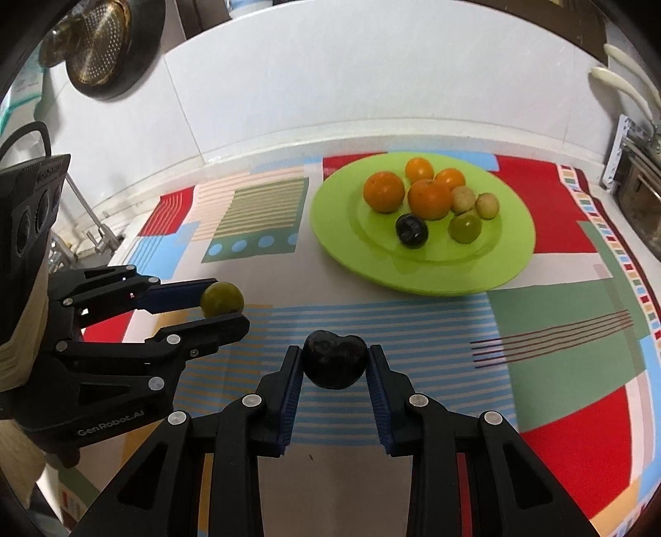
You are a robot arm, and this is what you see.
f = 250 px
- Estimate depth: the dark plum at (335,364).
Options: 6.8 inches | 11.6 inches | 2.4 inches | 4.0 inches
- 4.0 inches
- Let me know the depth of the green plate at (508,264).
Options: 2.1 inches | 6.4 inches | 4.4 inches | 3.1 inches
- 6.4 inches
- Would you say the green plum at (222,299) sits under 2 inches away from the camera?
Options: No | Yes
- No
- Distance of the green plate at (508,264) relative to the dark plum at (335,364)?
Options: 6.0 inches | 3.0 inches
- 6.0 inches
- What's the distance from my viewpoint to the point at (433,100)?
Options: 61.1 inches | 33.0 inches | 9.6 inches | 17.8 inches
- 9.6 inches
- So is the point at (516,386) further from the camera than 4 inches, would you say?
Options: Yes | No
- Yes
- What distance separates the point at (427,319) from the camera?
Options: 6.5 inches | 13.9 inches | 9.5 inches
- 6.5 inches
